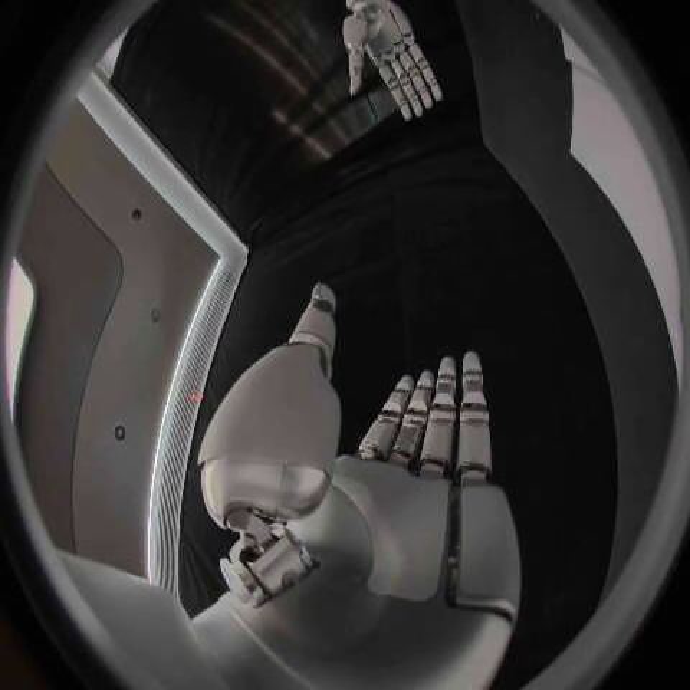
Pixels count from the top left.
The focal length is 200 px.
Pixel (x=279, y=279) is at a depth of 102.8 centimetres.
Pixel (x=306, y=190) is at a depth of 113.8 centimetres.
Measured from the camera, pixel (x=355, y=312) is 69.4 centimetres away.
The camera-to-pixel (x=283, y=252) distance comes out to 111.0 centimetres.
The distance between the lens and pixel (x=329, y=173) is 105.8 centimetres.
